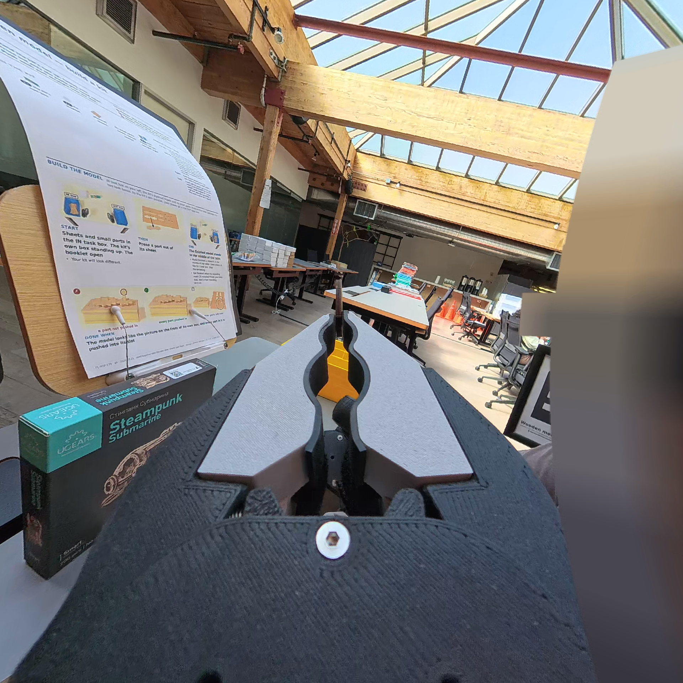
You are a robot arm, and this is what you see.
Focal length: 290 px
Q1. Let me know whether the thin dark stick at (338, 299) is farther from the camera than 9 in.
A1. no

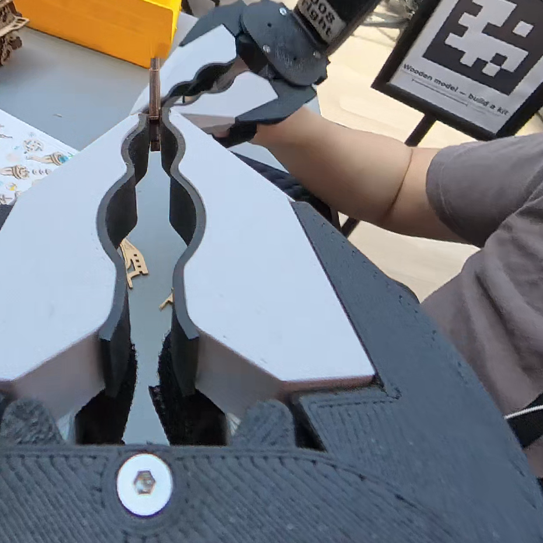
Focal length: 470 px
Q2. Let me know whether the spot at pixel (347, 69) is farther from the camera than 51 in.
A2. yes

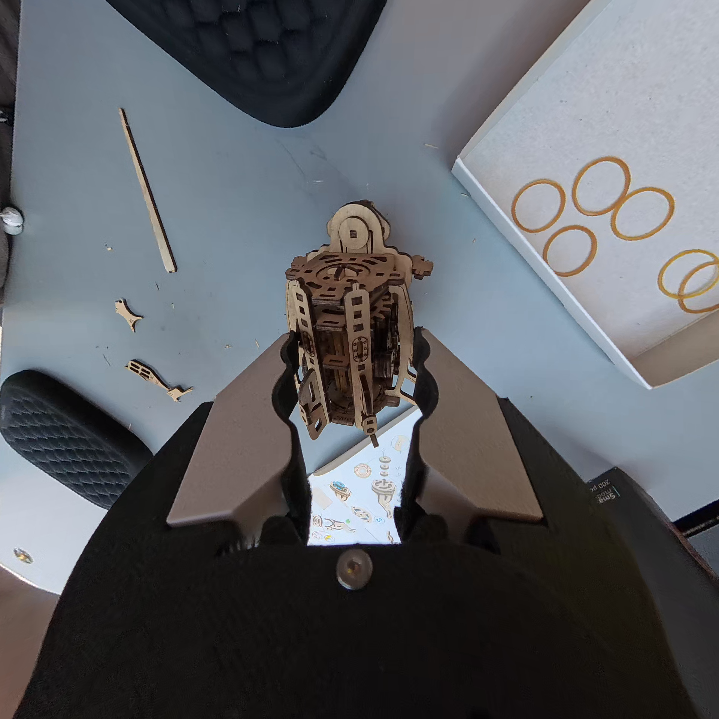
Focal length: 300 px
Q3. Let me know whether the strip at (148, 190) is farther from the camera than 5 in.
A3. yes

